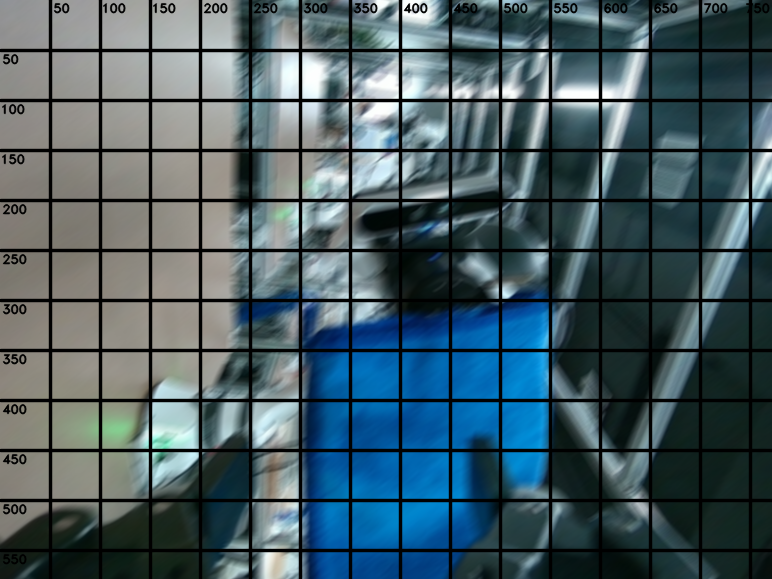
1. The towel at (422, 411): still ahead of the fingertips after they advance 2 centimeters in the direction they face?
Yep.
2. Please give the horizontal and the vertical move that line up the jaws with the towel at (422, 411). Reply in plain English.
Move 2.5 centimeters right and 0.6 centimeters up.
